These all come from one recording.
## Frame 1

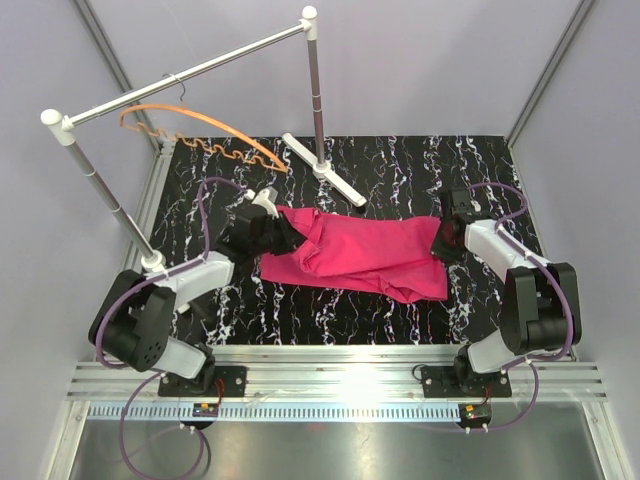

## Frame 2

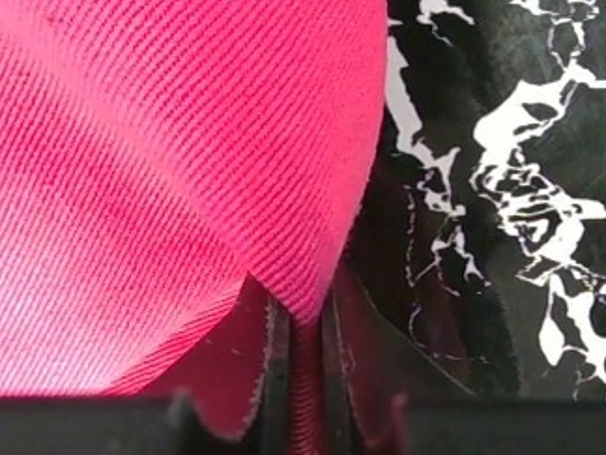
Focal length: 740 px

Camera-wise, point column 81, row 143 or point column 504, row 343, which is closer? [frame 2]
The nearer one is point column 81, row 143.
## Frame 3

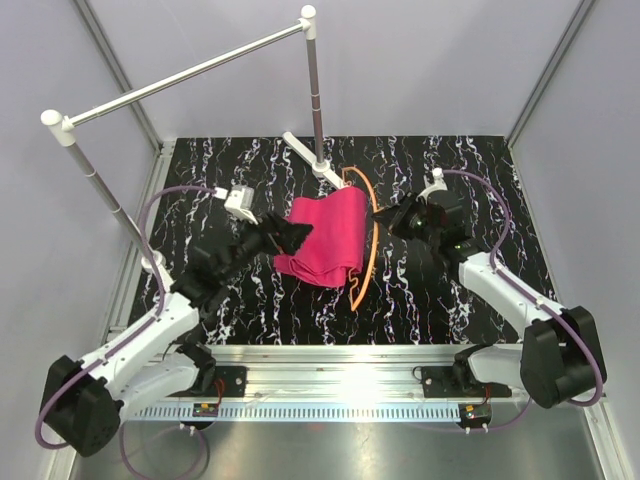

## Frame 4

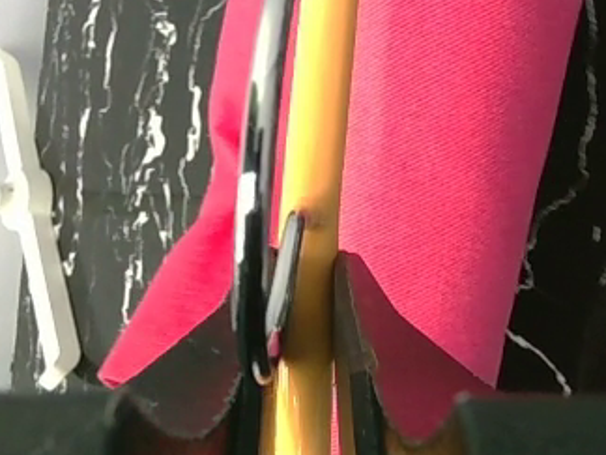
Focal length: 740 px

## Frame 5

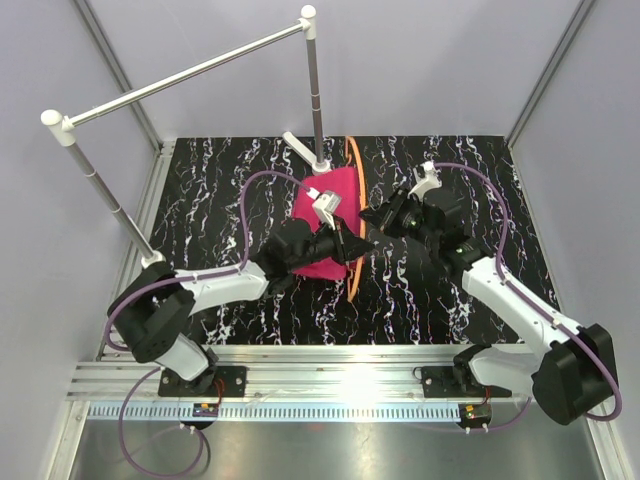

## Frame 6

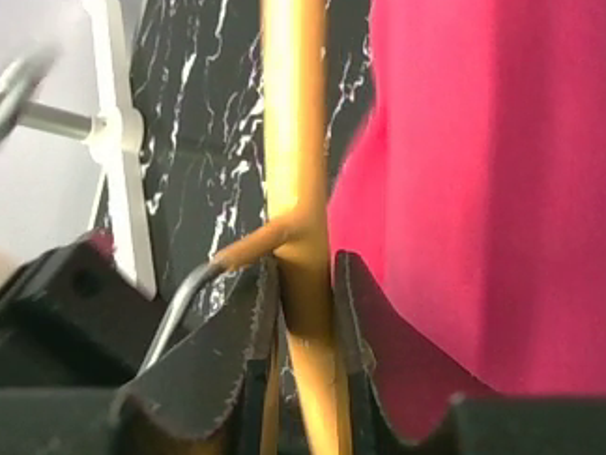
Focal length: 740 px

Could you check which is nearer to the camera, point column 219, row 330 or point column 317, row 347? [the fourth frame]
Point column 219, row 330 is closest.
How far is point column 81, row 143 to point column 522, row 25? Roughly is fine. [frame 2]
Somewhere around 4 inches.
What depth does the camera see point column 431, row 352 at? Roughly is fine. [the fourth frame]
Depth: 4 inches.
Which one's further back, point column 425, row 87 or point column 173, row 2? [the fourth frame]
Point column 173, row 2 is deeper.
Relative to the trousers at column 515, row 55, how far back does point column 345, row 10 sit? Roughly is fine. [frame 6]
12 inches more distance.
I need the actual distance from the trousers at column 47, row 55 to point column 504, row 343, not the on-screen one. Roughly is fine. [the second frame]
That's roughly 6 inches.
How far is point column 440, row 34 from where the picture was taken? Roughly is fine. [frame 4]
Point column 440, row 34 sits about 8 inches away.
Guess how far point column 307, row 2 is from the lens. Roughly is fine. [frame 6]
Somewhere near 5 inches.
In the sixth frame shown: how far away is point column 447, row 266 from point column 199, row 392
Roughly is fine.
The distance is about 5 inches.
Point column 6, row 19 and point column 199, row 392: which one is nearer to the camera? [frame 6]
Point column 199, row 392 is nearer the lens.
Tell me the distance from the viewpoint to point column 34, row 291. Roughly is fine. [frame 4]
The camera is 26 inches from point column 34, row 291.
